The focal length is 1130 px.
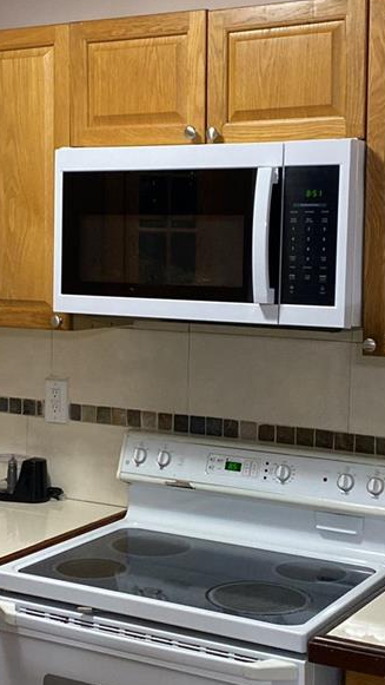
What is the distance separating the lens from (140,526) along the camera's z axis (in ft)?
9.53

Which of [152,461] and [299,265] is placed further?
[152,461]

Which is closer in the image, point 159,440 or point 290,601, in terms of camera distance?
point 290,601

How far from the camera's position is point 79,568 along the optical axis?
2531mm

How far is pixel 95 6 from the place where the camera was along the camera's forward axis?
3.04 m

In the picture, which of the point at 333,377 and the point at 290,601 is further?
the point at 333,377

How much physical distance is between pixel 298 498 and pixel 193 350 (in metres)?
0.50

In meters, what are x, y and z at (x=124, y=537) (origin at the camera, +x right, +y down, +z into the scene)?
(-0.17, 0.48, 2.82)

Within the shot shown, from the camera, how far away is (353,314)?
2.36m

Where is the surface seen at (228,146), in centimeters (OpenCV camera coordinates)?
(8, -42, 242)

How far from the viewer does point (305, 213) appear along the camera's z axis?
2337 mm

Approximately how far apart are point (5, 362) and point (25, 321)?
479 millimetres

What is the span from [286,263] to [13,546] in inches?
37.0

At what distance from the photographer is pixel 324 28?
241 cm

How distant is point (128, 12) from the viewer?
2.99 m

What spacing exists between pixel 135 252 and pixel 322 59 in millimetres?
583

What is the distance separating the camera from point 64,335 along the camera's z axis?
3.15 meters

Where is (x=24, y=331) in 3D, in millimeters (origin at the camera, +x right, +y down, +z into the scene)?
(-480, -30, 3208)

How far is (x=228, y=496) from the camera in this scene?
281 centimetres

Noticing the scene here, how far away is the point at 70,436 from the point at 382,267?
3.76ft

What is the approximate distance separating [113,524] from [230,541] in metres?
0.32
